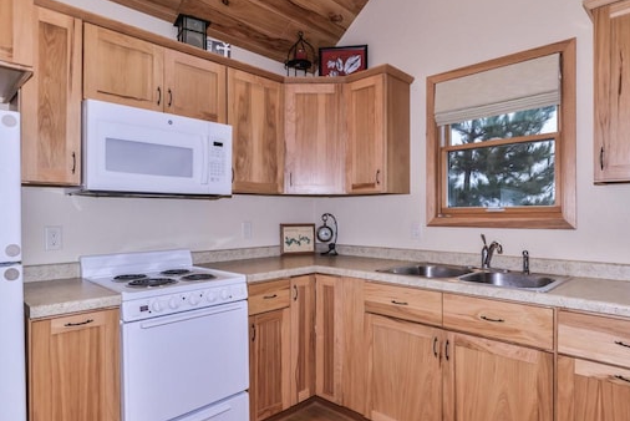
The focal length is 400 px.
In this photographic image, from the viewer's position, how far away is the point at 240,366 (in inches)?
82.5

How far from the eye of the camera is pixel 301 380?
247cm

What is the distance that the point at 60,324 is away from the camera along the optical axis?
1.56m

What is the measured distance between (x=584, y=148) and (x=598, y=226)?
1.31 feet

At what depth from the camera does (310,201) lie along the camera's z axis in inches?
135

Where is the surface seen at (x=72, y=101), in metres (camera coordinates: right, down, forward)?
(-1.13, -0.51, 1.86)

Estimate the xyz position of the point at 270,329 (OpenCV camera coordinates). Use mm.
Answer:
(-254, 682, 2316)

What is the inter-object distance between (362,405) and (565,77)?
2.11 m

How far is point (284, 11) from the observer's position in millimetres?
2841

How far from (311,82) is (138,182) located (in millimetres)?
1409

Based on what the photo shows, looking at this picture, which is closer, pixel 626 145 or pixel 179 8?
pixel 626 145

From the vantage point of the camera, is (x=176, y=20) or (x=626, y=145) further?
(x=176, y=20)

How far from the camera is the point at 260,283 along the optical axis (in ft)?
7.47

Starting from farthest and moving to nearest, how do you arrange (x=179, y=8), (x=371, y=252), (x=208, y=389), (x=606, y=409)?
(x=371, y=252) > (x=179, y=8) > (x=208, y=389) > (x=606, y=409)

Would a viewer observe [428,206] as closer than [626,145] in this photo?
No

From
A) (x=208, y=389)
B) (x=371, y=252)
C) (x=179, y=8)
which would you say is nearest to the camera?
(x=208, y=389)

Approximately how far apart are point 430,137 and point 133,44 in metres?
1.86

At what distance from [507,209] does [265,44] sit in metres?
2.04

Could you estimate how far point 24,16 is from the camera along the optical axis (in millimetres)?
1504

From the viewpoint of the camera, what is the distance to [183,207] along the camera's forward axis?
2.60 meters

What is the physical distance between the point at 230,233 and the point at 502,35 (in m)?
2.13

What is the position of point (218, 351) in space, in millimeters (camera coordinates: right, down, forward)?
(-477, 698, 1989)

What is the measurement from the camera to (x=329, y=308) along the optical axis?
249 centimetres
